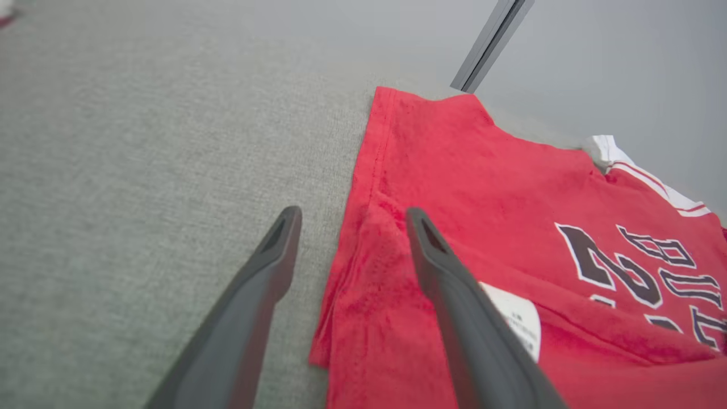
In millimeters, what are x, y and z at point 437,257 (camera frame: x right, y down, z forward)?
(22, 18, 83)

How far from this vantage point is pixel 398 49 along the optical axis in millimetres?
594

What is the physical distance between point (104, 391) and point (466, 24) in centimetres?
68.7

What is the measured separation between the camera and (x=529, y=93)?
0.647 m

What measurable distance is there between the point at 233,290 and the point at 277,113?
0.146 meters

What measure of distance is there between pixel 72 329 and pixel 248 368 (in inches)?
3.02

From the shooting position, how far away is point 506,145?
240mm

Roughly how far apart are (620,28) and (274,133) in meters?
0.744

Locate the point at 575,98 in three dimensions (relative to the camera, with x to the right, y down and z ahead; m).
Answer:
(0.501, -0.231, 0.641)

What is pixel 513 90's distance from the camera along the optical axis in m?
0.648

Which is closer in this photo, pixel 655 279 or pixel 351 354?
pixel 351 354

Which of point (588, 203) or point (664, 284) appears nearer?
point (664, 284)

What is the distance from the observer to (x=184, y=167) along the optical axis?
13.8 cm

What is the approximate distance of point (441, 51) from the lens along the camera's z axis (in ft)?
1.945

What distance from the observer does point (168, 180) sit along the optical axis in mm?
130

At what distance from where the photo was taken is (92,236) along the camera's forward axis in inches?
4.16

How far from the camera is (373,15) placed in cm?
55.5

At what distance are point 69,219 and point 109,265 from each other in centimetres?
2.9

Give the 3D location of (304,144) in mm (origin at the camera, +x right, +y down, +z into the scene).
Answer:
(-37, -33, 175)

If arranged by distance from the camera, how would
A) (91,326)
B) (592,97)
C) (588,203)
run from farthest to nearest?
(592,97) > (588,203) > (91,326)

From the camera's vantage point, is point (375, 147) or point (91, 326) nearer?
point (91, 326)

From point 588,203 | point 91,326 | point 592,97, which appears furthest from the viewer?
point 592,97

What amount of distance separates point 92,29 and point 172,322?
0.244m
